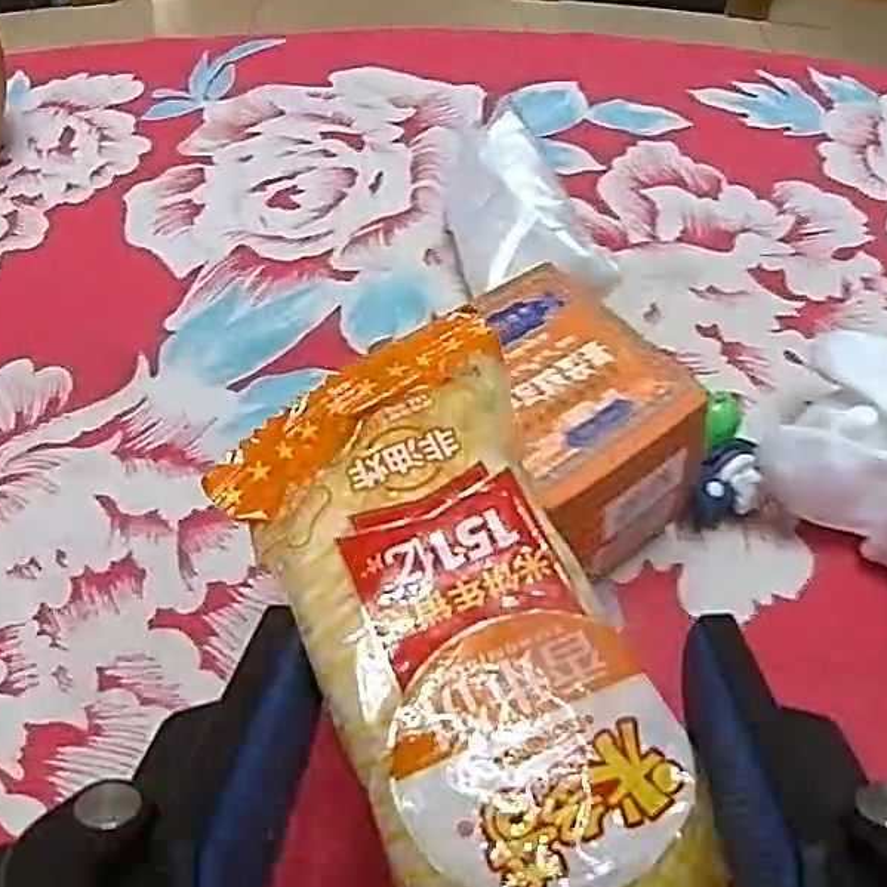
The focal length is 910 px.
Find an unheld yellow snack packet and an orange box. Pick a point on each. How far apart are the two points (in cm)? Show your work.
Unheld yellow snack packet: at (526, 772), depth ≈ 9.4 cm
Orange box: at (609, 416), depth ≈ 16.3 cm
Gap across the image ≈ 4.1 cm
Depth gap = 16.3 − 9.4 = 6.9 cm
Distance = √(gap across the image² + depth gap²) = √(4.1² + 6.9²) = 8.0 cm
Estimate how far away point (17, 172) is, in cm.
27.7
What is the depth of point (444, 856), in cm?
8.8
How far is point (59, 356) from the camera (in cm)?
22.1
